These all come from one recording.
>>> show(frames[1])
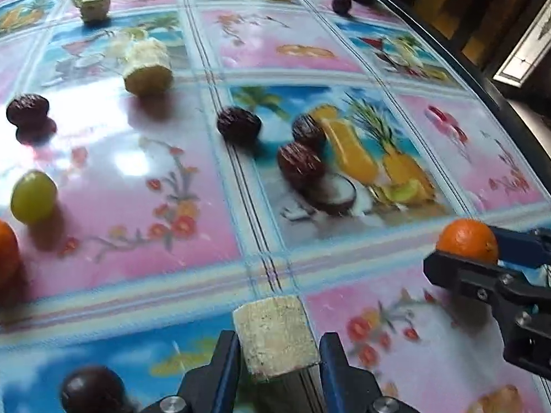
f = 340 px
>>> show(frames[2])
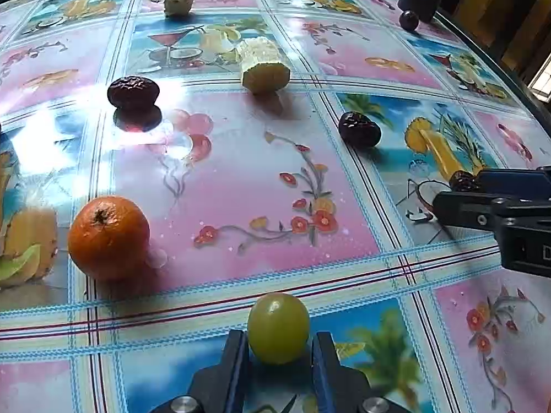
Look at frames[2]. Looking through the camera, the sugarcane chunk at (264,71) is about 18 centimetres away.
